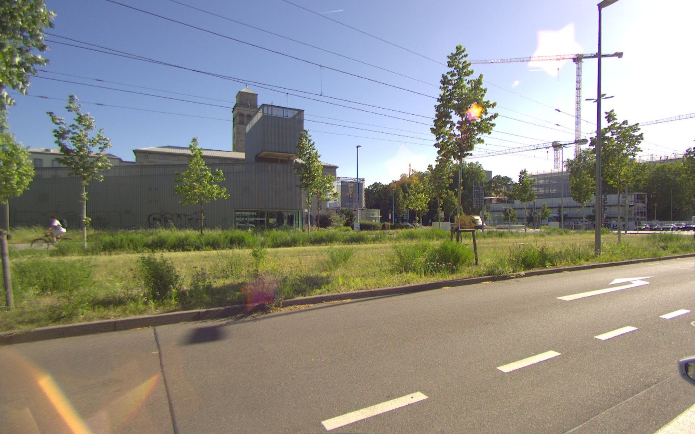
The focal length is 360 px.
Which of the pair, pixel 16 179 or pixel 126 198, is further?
pixel 126 198

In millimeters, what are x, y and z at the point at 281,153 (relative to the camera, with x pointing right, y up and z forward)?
(-8051, 7468, 41552)

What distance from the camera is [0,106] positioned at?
17.1 ft

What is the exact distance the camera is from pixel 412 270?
26.6 feet

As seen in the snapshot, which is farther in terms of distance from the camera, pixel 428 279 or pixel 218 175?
pixel 218 175

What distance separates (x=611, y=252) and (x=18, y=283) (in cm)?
1623

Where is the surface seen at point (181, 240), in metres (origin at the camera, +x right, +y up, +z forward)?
(-6.86, -0.83, 14.52)

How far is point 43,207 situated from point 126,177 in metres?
6.45

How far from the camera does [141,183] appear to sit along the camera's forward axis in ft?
108

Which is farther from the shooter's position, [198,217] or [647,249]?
[198,217]

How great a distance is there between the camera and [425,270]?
8.42 m

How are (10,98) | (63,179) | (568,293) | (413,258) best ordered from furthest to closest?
(63,179) → (413,258) → (568,293) → (10,98)

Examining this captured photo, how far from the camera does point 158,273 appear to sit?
228 inches

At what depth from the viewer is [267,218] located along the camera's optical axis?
38.1 meters

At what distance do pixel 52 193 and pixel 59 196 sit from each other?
1.68 feet

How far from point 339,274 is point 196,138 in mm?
26982

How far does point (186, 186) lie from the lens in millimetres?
29459

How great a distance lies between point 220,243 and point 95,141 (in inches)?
267

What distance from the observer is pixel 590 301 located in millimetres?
6368

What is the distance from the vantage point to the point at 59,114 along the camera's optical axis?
13995mm

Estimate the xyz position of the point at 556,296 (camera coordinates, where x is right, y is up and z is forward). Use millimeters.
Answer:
(3802, -1366, 6573)

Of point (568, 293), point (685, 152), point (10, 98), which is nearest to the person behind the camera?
point (10, 98)

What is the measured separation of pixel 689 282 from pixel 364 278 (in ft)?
25.0
